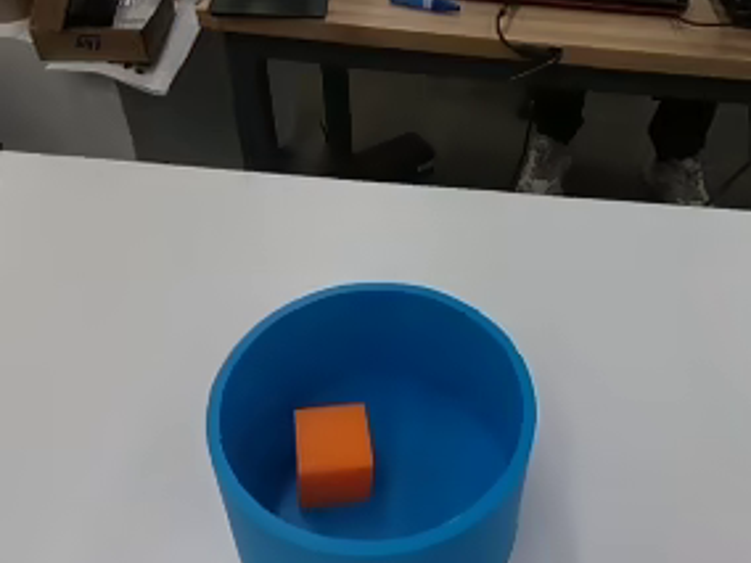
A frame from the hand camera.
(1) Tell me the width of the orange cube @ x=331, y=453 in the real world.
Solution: 4.3 cm
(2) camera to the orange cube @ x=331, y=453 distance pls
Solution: 45.5 cm
